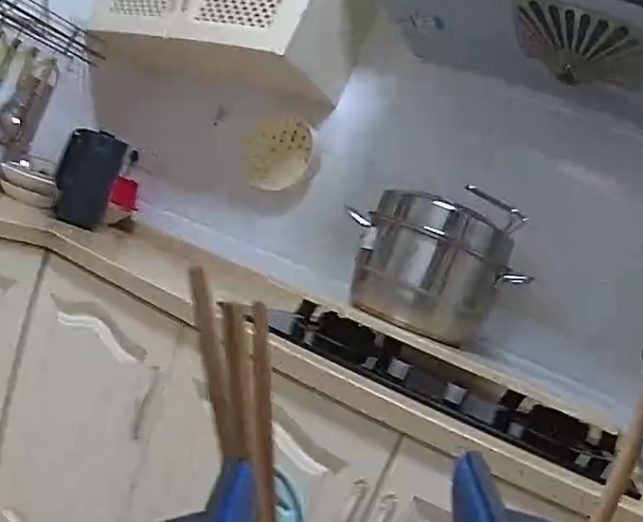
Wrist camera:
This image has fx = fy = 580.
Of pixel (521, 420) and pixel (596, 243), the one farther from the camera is pixel (596, 243).
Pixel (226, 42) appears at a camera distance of 1.35 m.
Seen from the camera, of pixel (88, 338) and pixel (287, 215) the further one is pixel (287, 215).
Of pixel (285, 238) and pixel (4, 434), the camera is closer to pixel (4, 434).
